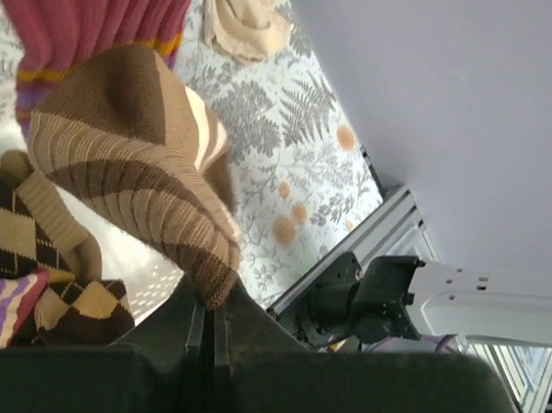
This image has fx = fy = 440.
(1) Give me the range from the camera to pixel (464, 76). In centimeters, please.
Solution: 67.2 cm
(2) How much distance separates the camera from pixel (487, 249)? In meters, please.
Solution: 0.775 m
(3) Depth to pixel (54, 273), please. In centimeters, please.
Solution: 34.5 cm
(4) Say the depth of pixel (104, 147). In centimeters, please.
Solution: 10.8 cm
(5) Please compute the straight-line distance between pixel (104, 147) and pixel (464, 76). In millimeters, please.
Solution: 667 mm
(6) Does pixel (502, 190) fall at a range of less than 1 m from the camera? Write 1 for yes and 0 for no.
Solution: 1
